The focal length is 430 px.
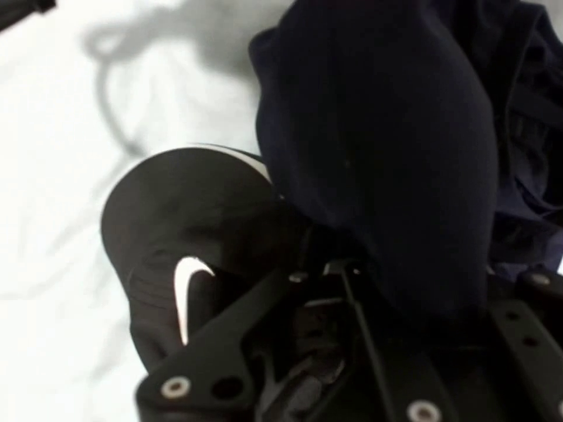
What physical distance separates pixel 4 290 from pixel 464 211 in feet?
0.920

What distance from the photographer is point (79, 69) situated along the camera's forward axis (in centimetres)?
25.3

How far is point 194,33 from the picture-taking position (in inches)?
9.77

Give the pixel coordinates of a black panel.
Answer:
(189, 206)

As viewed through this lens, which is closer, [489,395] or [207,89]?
[489,395]

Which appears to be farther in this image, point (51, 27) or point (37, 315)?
point (37, 315)

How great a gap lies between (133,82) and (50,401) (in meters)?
0.211

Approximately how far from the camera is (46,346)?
286mm

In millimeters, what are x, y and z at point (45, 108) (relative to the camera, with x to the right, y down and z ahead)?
(-133, -58, 257)

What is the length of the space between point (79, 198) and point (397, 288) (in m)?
0.220

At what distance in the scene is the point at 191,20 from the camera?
24.7cm

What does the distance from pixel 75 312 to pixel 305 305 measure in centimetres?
21.4

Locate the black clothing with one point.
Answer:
[376, 129]

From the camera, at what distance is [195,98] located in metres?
0.255

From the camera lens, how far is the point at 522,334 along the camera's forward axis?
0.086 meters

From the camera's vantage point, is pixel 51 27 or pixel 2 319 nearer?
pixel 51 27

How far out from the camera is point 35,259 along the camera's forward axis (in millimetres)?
275

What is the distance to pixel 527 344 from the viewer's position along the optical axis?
3.35 inches

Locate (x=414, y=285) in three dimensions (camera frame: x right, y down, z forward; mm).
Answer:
(33, 19, 105)
